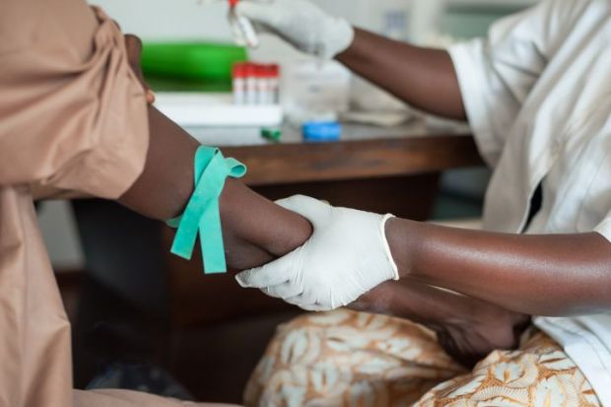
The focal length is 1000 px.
The white latex glove at pixel x=328, y=258 from the green plastic container at pixel x=190, y=65, distance? Report lengths in m. Return JSON.
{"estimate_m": 0.8}
